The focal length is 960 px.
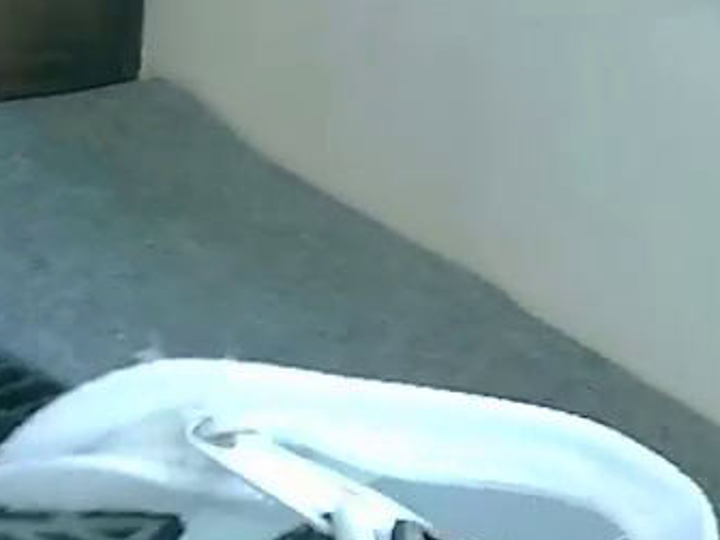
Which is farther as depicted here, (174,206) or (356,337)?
(174,206)

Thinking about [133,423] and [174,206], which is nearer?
[133,423]

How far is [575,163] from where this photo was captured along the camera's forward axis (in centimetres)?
53.7

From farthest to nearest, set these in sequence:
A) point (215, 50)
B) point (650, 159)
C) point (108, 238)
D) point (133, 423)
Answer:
point (215, 50), point (108, 238), point (650, 159), point (133, 423)

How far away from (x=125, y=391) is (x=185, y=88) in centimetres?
67.4

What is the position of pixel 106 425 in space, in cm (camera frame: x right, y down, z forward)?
(-4.0, 2.5, 15.6)

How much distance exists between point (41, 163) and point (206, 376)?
21.06 inches

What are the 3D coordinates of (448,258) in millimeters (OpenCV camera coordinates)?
(58, -8, 634)

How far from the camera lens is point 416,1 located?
1.951 ft

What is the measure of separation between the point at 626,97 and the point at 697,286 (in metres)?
0.11

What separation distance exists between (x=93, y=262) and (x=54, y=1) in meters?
0.31

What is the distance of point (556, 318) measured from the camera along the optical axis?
0.58m

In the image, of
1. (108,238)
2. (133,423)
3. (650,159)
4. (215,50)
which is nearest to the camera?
(133,423)

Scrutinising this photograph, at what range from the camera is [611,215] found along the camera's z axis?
0.53 metres

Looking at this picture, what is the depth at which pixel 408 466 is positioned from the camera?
15.4 centimetres

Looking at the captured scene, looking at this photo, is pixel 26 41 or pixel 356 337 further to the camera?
pixel 26 41

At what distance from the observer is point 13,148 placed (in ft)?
2.19

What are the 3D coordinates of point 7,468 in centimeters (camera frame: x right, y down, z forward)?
(-5.4, 3.0, 15.1)

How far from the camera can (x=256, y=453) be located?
0.14 metres

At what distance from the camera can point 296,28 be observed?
26.96 inches

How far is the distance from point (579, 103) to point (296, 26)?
0.782 feet

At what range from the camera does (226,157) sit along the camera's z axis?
72.0 cm

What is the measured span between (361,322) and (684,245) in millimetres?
182
